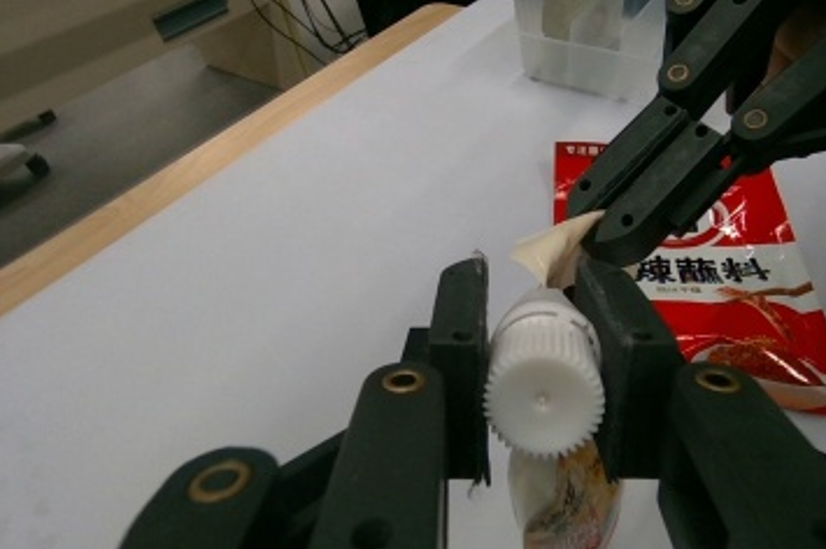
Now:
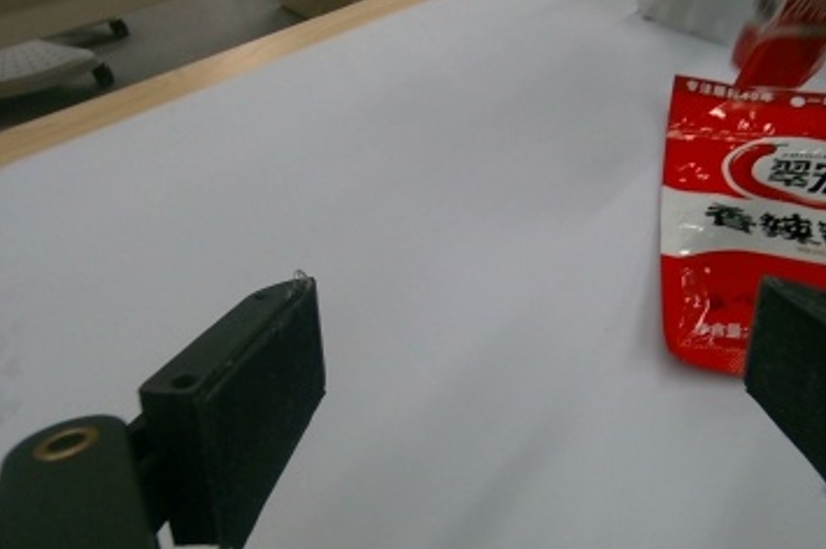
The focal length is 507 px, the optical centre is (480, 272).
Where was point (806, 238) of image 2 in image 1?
[665, 276]
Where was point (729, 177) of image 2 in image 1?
hidden
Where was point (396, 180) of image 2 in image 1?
[335, 278]
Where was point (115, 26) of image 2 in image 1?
[43, 116]
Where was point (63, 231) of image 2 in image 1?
[58, 377]
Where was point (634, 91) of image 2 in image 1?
[526, 156]
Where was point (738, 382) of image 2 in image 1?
hidden
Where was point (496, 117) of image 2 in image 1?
[413, 202]
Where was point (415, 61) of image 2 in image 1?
[337, 157]
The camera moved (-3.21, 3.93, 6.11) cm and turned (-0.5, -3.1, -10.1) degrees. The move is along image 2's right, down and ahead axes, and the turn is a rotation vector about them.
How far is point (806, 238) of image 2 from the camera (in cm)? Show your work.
Match in image 1: (665, 276)
Lens distortion: small
With the camera's turn undone = (665, 276) rotated by (0.5, 3.1, 10.1) degrees = (693, 307)
Disparity in x = 693 - 806 = -113 px
Pixels from centre = 693 - 480 = 213 px
Depth = (focal length * move right - pixels from centre * move ahead) / disparity = (507 * (-3.21) - 213 * 6.11) / (-113) = (-1627.47 - 1301.43) / (-113) = -2928.9 / (-113) = 25.9 cm
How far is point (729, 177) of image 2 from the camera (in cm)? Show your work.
Match in image 1: hidden, so can't triangulate
Estimated depth ~ 29.2 cm
